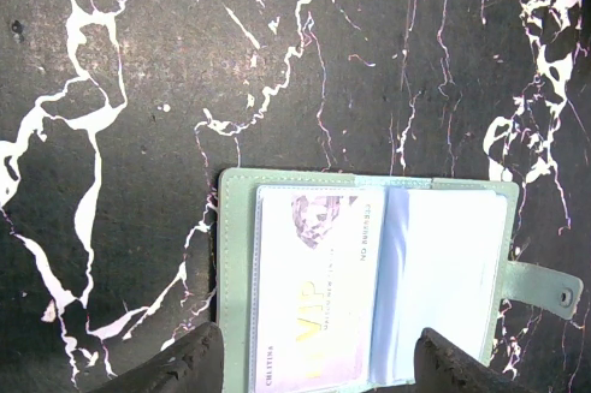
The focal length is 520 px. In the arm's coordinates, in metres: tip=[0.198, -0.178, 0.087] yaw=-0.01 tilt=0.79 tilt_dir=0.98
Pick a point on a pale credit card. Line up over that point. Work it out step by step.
Pale credit card: pixel (318, 222)
Spot straight below the gripper: (236, 284)
Offset right in the picture ≈ 0.036 m
Offset up in the picture ≈ 0.022 m
Picture right, in the arm's axes = (cos(yaw), sin(yaw)) = (cos(-0.01), sin(-0.01)) = (1.000, -0.010)
Picture up, in the arm's axes = (-sin(yaw), cos(yaw)) = (0.010, 1.000)
Move = offset right × picture right + offset up × picture up = 0.036 × (1.000, -0.010) + 0.022 × (0.010, 1.000) = (0.036, 0.022) m
Goal = tip + move = (0.198, -0.178) + (0.036, 0.022) = (0.234, -0.156) m
Distance to move = √(0.036² + 0.022²) = 0.042 m
Already lined up (within 0.02 m)? 0.042 ≥ 0.02, so no
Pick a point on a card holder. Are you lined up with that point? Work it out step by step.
Card holder: pixel (527, 283)
Spot straight below the gripper: (236, 284)
Offset right in the picture ≈ 0.166 m
Offset up in the picture ≈ -0.018 m
Picture right, in the arm's axes = (cos(yaw), sin(yaw)) = (cos(-0.01), sin(-0.01)) = (1.000, -0.010)
Picture up, in the arm's axes = (-sin(yaw), cos(yaw)) = (0.010, 1.000)
Move = offset right × picture right + offset up × picture up = 0.166 × (1.000, -0.010) + (-0.018) × (0.010, 1.000) = (0.166, -0.020) m
Goal = tip + move = (0.198, -0.178) + (0.166, -0.020) = (0.364, -0.198) m
Distance to move = √(0.166² + (-0.020)²) = 0.167 m
Lined up (within 0.02 m)? 0.167 ≥ 0.02, so no
